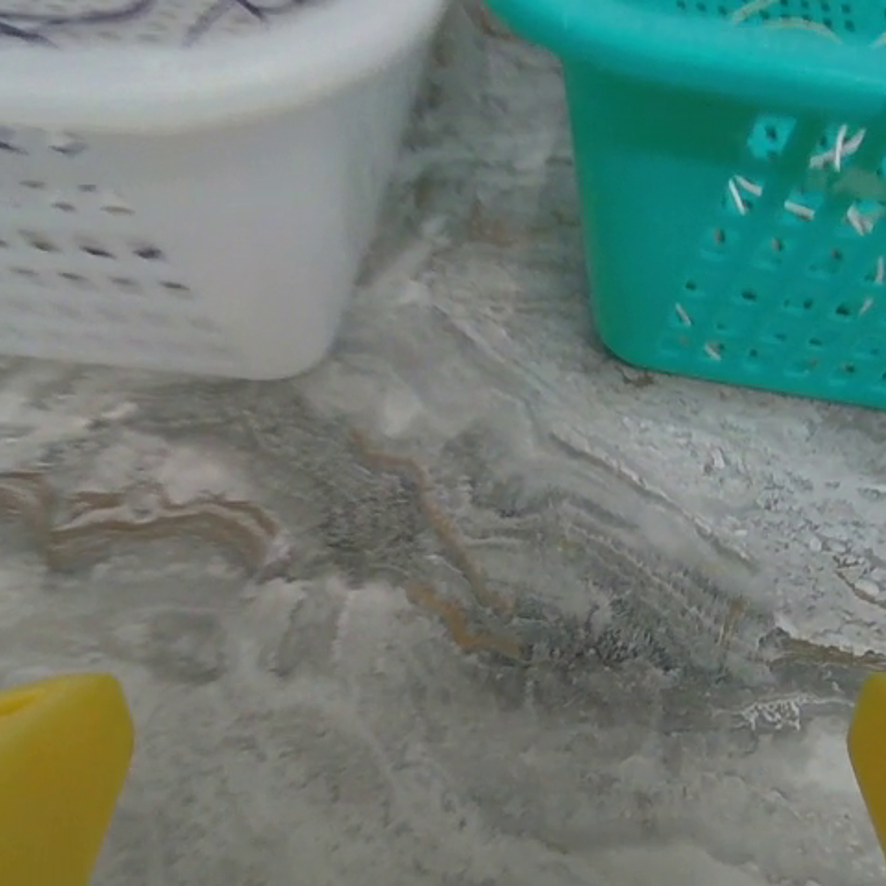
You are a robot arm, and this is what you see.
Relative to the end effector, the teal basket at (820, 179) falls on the right.
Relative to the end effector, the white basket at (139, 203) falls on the left.
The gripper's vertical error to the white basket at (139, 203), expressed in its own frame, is 57 mm up.
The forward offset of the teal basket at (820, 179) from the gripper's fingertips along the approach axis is 57 mm.
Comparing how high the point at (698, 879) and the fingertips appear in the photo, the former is lower.
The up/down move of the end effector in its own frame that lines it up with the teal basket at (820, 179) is 60 mm up.
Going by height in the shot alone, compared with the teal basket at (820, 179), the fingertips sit lower.
